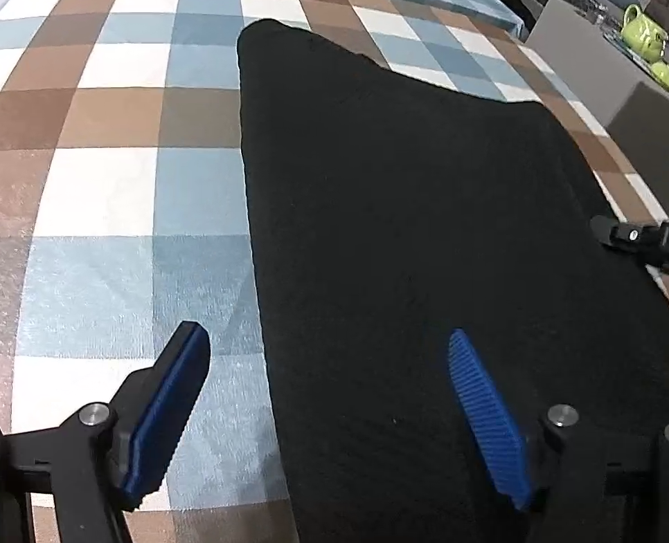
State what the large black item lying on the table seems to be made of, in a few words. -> Soft fabric
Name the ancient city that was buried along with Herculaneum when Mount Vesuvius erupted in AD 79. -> Pompeii
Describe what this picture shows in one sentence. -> A gripper with blue-padded fingers is held over a black cloth spread on a table with a blue, brown and white checked tablecloth.
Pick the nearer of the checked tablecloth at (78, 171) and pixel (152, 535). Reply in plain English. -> Pixel (152, 535) is the nearer one.
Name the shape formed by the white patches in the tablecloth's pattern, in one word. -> Rectangle
